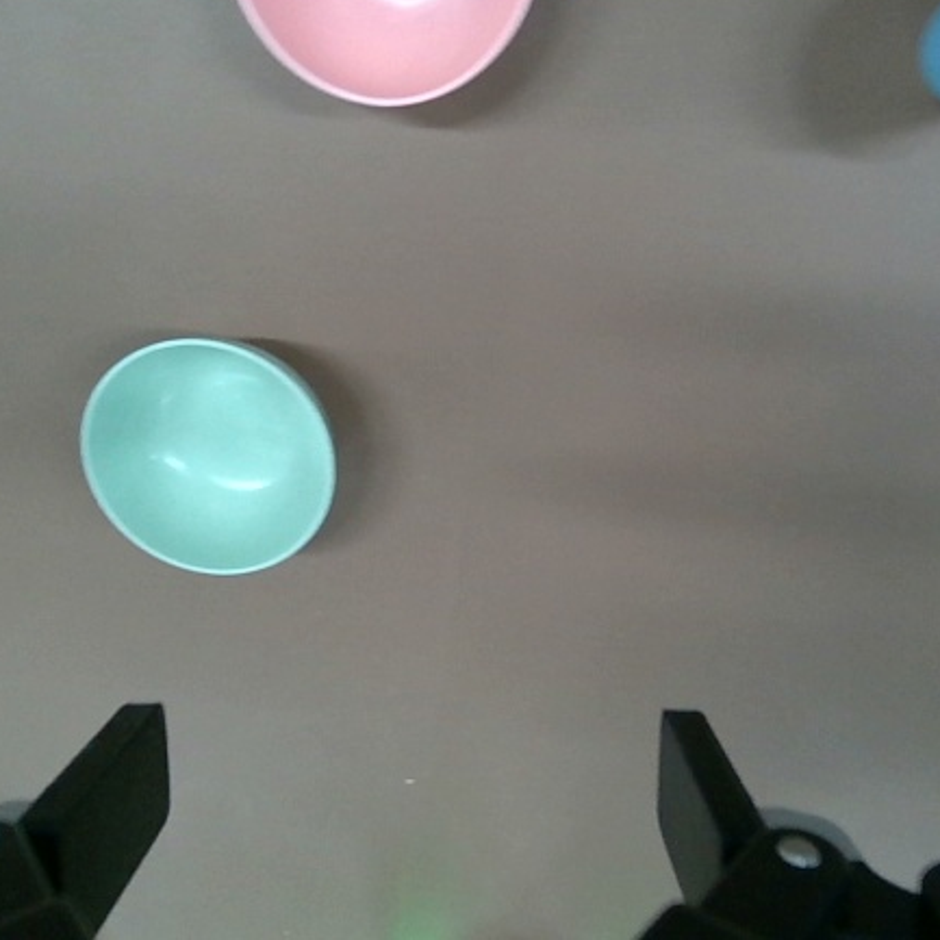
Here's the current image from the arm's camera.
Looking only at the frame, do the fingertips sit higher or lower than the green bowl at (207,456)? lower
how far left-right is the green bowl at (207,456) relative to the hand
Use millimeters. 145 mm left
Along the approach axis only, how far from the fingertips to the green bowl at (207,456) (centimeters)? 33.5 cm
